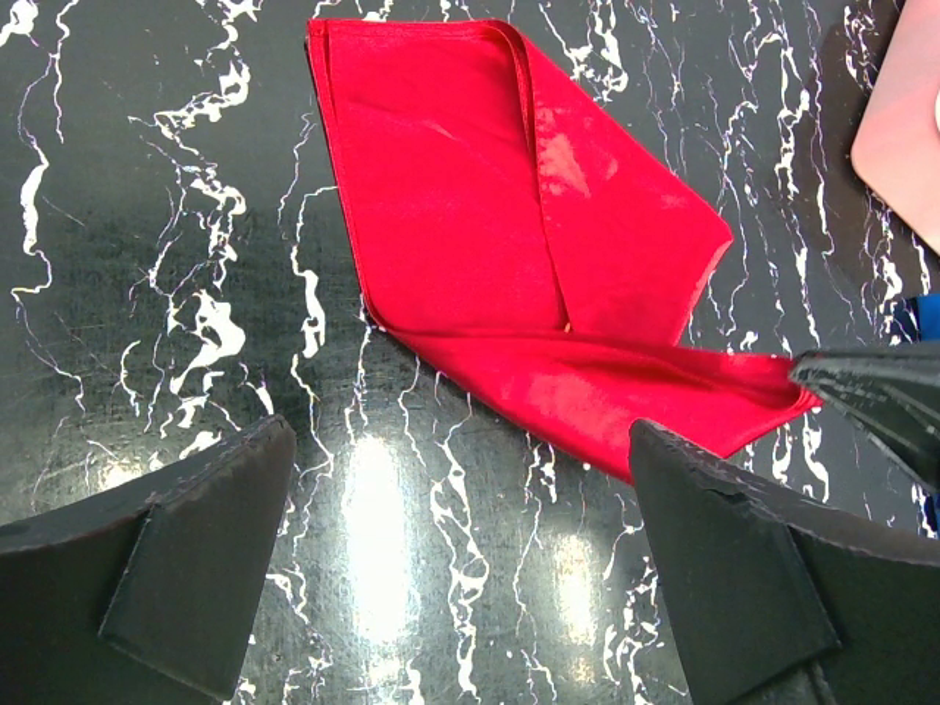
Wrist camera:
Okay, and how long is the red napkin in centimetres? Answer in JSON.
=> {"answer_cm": 34.8}
